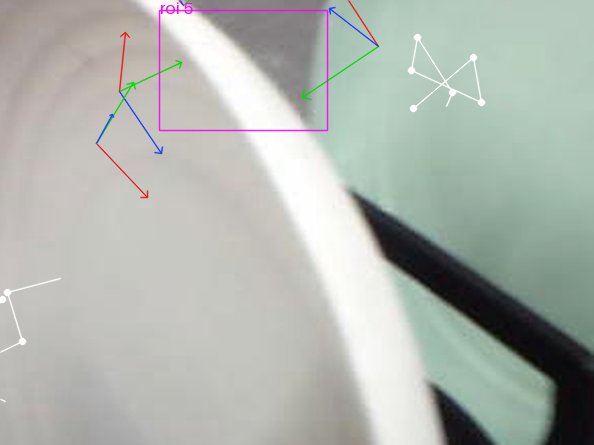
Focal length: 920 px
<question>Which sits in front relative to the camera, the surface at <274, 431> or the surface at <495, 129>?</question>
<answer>surface at <274, 431></answer>
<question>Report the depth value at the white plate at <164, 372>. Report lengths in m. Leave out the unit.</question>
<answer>0.216</answer>
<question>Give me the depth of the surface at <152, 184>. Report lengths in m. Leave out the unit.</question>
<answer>0.207</answer>
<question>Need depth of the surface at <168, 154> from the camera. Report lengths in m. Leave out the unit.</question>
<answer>0.198</answer>
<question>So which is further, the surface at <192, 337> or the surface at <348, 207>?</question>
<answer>surface at <192, 337></answer>
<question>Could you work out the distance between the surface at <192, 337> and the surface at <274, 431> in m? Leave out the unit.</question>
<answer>0.031</answer>
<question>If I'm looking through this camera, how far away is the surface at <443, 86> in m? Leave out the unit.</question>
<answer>0.311</answer>
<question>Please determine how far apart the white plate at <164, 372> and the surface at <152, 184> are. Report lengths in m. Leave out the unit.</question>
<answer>0.044</answer>
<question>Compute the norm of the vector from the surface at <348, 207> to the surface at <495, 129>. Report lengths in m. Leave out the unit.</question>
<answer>0.181</answer>
